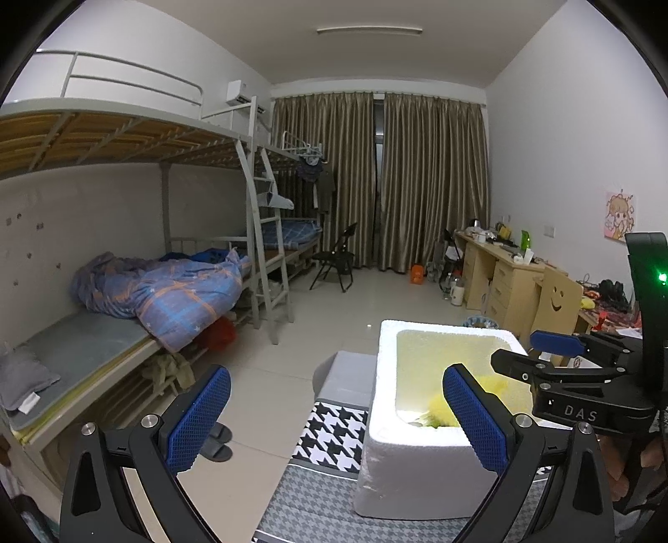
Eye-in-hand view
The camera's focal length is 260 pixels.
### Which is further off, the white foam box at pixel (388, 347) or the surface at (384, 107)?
the surface at (384, 107)

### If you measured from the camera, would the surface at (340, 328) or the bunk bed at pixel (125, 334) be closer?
the bunk bed at pixel (125, 334)

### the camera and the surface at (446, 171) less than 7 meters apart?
yes

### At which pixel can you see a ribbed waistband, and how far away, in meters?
can't see any ribbed waistband

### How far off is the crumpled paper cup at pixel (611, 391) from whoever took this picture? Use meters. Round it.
can't see any crumpled paper cup

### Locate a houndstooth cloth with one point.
(334, 430)

